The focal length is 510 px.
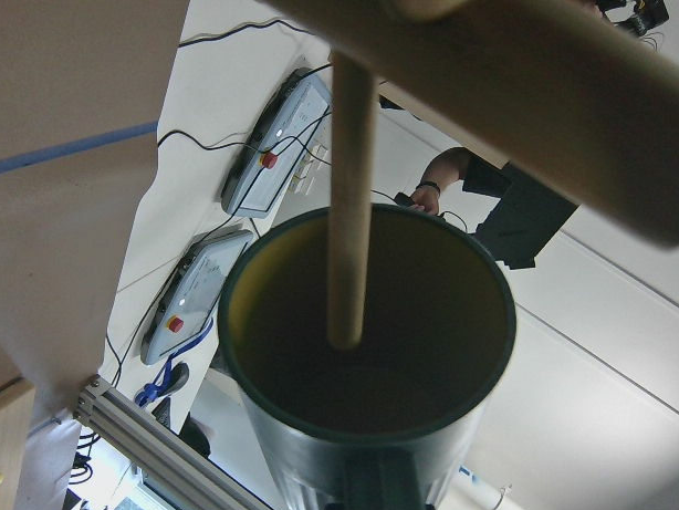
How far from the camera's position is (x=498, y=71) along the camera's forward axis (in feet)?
0.26

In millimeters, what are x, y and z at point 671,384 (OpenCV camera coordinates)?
(1493, 582, 2283)

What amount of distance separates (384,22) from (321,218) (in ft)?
0.28

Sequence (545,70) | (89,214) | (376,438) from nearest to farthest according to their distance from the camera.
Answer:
(545,70), (376,438), (89,214)

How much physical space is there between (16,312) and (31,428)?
225mm

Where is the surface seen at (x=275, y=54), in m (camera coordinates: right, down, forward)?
(-0.099, -0.312, 0.806)

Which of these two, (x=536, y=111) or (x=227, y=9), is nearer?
(x=536, y=111)

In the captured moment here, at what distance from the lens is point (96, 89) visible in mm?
372

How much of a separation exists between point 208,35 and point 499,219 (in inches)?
24.76

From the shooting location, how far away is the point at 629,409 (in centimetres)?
239.5

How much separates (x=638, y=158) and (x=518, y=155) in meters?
0.02

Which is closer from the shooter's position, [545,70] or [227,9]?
[545,70]

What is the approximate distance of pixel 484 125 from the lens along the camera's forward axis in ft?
0.28

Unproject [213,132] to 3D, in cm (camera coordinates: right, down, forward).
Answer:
(-19.1, -18.7, 78.6)

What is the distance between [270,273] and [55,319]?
0.43 meters

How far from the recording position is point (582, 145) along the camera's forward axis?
7.8cm

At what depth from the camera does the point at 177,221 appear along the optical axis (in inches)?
33.71

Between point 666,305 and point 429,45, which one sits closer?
point 429,45

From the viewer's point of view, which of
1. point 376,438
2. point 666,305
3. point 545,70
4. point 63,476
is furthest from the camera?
point 666,305

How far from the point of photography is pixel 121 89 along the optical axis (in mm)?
394

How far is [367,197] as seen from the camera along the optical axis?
11.4 centimetres

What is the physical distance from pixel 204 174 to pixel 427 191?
2.272 feet

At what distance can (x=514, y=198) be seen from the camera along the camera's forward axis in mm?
966
